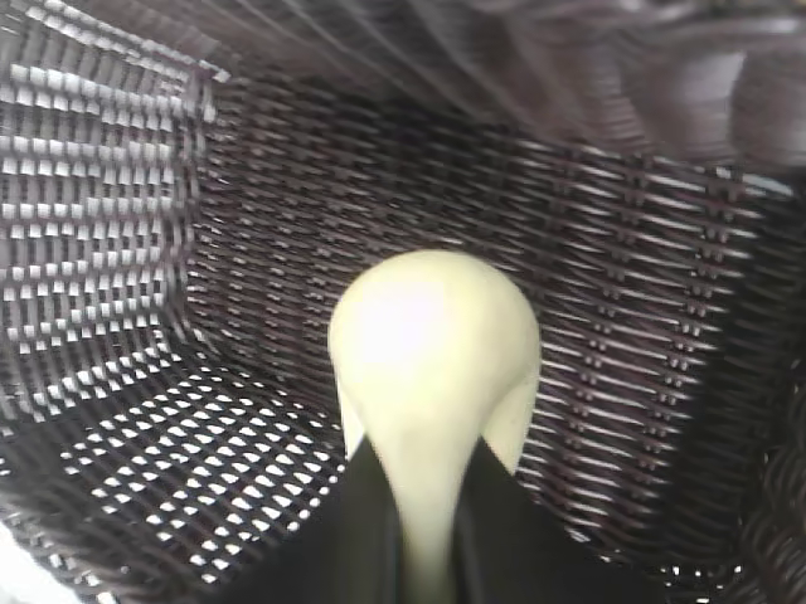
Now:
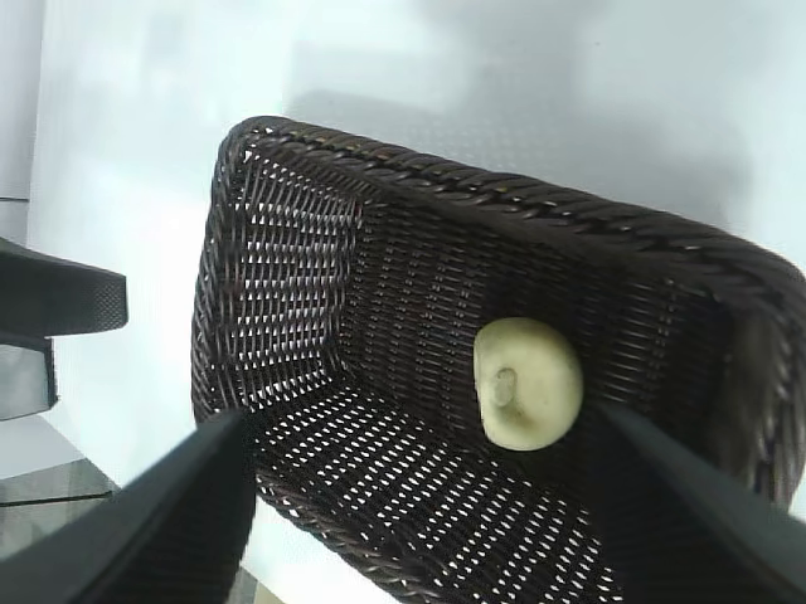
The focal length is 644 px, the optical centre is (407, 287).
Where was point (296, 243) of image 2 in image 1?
[95, 141]
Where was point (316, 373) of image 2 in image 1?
[152, 349]
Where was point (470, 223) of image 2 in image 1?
[385, 101]
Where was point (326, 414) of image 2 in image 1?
[168, 415]
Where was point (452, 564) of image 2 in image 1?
out of view
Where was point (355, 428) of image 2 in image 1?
[215, 434]
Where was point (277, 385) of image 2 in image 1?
[83, 375]
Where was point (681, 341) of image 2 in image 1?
[741, 274]
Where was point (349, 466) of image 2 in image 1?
[204, 501]
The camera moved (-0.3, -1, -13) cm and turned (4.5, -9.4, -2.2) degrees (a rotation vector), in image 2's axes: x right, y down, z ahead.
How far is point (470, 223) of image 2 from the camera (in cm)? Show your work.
In image 1: (385, 101)
Lens distortion: small
Corrected for the turn = (385, 101) rotated by (-4.5, 9.4, 2.2) degrees = (497, 155)
Disparity in y = 155 - 223 = -68 px
Pixels from centre = 155 - 287 = -132 px
Depth = (focal length * move down - pixels from centre * move ahead) / disparity = (644 * (-1) - (-132) * (-13)) / (-68) = (-644 - 1716) / (-68) = -2360 / (-68) = 34.7 cm
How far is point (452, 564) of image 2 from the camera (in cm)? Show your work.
In image 1: out of view, so can't triangulate
Estimated depth: about 28.9 cm
